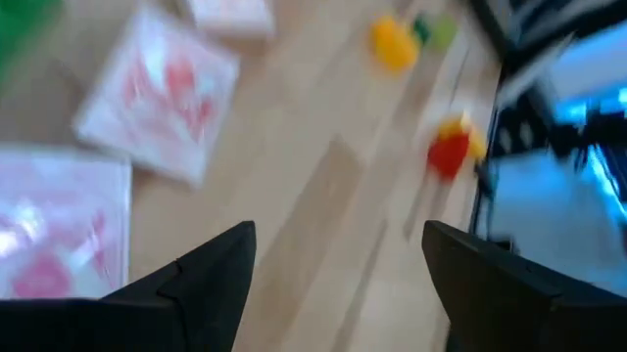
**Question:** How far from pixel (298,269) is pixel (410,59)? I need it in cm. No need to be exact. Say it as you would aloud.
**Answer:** Twenty-six centimetres.

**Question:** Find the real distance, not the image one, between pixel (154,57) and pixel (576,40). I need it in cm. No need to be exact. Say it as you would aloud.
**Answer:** Sixty-five centimetres.

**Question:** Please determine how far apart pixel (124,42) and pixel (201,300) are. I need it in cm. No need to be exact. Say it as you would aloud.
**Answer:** Seventeen centimetres.

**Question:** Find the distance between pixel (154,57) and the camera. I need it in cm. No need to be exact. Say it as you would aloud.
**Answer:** Nineteen centimetres.

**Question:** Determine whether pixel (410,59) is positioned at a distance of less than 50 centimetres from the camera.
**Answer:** Yes.

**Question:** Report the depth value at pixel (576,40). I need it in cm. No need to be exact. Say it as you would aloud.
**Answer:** Fifty-two centimetres.

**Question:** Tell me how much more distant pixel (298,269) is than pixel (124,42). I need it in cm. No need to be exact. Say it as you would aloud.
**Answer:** Six centimetres.

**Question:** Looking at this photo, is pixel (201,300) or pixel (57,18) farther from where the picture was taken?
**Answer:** Pixel (57,18).

